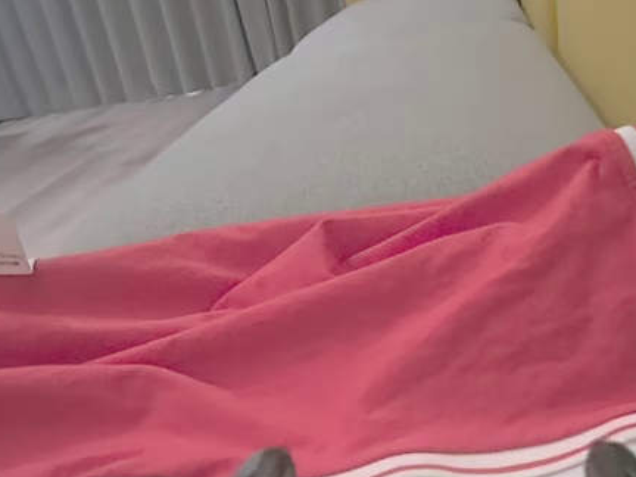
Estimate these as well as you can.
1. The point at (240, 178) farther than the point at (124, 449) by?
Approximately 18.2 inches.
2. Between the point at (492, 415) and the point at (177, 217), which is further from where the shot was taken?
The point at (177, 217).
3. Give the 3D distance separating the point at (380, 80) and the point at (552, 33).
Approximately 26.1 inches.
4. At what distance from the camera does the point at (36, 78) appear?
Approximately 160.5 inches.
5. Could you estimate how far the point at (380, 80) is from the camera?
Approximately 40.2 inches.
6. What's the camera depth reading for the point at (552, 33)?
Approximately 59.8 inches.
